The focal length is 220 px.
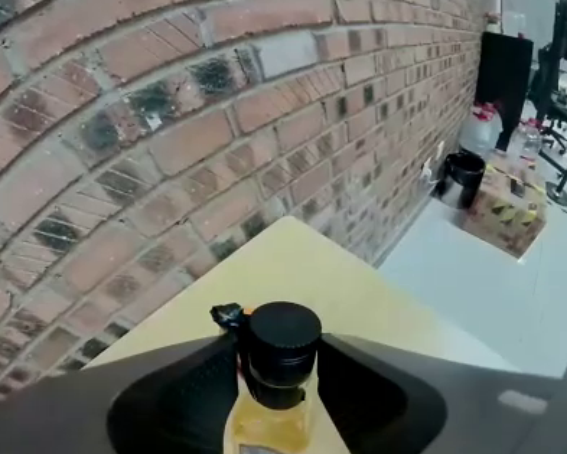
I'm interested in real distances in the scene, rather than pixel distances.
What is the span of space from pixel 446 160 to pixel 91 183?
1.640 m

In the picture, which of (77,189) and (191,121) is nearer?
(77,189)

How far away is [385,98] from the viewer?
49.1 cm

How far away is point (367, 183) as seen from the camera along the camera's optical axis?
0.614m

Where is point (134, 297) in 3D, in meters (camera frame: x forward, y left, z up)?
(0.287, 0.230, -0.110)

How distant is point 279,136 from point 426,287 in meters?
1.055

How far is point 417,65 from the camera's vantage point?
1.748ft

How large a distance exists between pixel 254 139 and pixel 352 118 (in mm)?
255

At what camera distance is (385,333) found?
0.233 meters

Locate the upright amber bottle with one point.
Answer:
(271, 431)

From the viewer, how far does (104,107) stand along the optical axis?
0.168 metres

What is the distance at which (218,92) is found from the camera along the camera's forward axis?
0.800ft

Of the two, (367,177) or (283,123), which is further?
(367,177)

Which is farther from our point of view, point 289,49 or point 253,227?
point 253,227

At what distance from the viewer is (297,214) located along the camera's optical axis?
0.463 meters

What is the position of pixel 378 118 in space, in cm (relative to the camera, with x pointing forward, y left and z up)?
(50.8, -24.7, 28.0)

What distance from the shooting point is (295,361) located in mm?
82

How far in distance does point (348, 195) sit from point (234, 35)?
451mm
